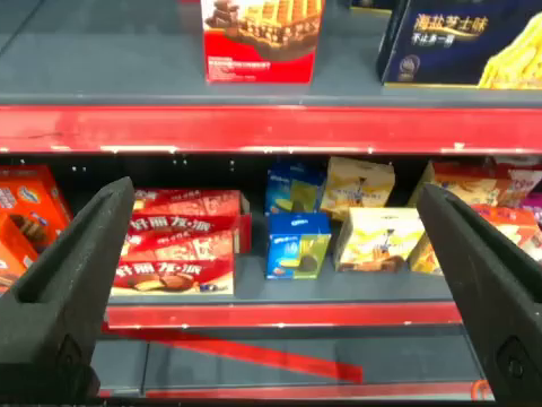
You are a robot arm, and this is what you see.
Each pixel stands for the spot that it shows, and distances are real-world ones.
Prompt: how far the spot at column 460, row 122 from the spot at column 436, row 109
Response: 0.033 m

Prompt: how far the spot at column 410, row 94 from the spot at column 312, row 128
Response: 0.097 m

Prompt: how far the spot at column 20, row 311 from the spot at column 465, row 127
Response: 0.403 m

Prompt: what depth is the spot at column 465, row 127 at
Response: 0.375 m

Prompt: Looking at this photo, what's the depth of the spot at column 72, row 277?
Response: 0.073 m

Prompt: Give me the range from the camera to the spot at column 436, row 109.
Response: 0.359 m

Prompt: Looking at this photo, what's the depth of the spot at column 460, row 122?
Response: 0.372 m

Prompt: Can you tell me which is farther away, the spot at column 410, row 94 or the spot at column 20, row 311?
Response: the spot at column 410, row 94

